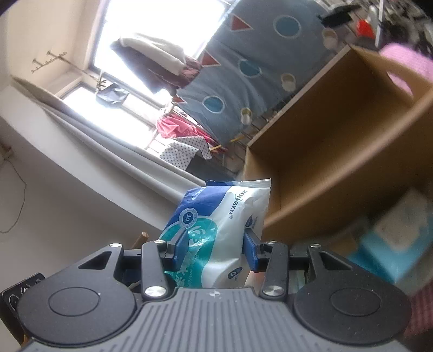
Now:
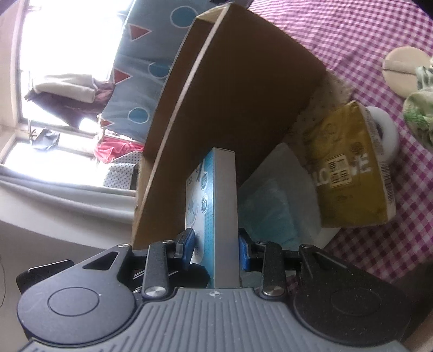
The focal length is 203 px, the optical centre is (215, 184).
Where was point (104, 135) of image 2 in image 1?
[172, 111]
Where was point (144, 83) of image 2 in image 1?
[230, 76]
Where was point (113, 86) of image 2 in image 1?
[200, 67]
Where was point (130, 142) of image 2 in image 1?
[195, 126]
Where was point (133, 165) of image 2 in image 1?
[196, 149]
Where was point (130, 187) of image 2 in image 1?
[186, 170]
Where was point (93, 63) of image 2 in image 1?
[183, 38]
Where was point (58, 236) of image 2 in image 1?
[98, 191]
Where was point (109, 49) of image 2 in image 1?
[204, 30]
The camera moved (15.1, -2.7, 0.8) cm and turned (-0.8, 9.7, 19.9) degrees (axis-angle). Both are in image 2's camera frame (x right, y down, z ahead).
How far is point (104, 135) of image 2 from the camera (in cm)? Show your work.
In image 1: (172, 111)
Lens distortion: too large to triangulate
Depth: about 193.8 cm
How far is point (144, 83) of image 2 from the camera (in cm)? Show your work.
In image 1: (230, 76)
Lens distortion: too large to triangulate
Depth: about 153.1 cm
